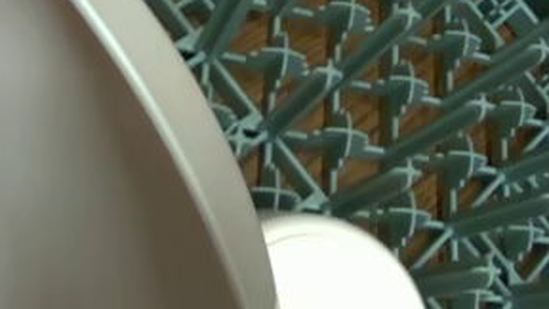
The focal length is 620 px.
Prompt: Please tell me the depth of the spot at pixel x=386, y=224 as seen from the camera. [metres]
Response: 0.327

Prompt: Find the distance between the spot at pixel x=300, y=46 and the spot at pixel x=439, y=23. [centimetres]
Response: 10.0

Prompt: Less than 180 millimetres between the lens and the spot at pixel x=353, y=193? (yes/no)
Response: No.

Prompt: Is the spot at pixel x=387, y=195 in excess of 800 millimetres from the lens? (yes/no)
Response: No.

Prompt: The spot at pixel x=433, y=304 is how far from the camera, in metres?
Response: 0.325

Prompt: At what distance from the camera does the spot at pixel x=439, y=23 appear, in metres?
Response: 0.390

